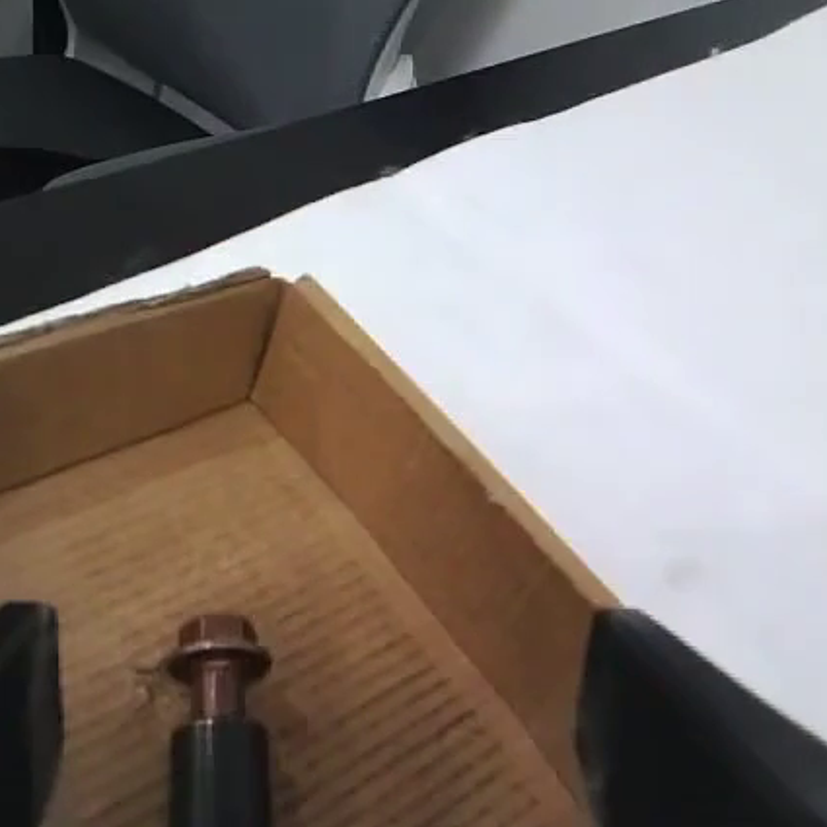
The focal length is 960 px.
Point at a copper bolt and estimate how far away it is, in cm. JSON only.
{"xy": [218, 658], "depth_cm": 18.8}
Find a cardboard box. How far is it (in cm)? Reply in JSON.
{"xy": [141, 467], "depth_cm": 23.2}
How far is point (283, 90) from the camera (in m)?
0.69
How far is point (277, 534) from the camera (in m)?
0.23
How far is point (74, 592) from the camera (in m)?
0.21
